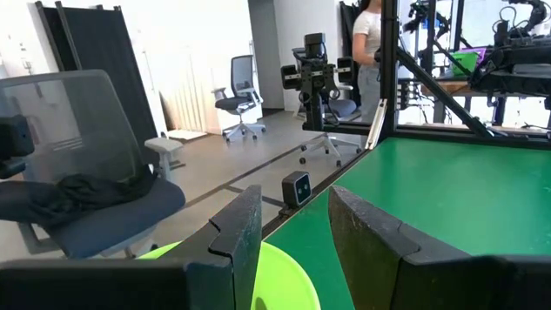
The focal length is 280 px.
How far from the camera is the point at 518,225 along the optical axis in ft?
1.20

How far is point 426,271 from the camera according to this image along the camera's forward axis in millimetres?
51

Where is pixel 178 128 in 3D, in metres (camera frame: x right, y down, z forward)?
(-1.606, -0.438, 4.683)

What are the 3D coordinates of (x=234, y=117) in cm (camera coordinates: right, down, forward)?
(-65.7, -59.6, 457.7)

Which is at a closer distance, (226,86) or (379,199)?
(379,199)

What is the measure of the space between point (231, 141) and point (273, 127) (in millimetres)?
788

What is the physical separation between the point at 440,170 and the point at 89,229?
44.50 inches

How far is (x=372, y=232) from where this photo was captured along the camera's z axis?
7.1 centimetres

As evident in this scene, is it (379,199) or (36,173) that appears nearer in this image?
(379,199)

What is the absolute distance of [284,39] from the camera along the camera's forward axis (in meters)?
4.69

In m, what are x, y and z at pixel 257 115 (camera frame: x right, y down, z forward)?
(-0.307, -0.669, 4.799)

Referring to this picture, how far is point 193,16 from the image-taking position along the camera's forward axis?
4.04 meters

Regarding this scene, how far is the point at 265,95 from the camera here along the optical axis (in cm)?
513.5

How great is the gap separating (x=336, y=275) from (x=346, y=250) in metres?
0.26

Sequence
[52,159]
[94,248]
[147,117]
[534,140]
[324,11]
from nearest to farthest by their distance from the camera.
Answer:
[534,140] < [94,248] < [52,159] < [147,117] < [324,11]

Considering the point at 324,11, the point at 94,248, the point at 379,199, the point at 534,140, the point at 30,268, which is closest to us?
the point at 30,268

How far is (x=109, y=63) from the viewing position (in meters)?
1.82

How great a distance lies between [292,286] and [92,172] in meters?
1.28

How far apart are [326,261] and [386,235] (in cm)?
29.5

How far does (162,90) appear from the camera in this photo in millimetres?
4146

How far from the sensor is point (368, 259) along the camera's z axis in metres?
0.07

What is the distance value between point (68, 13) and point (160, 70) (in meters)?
2.33
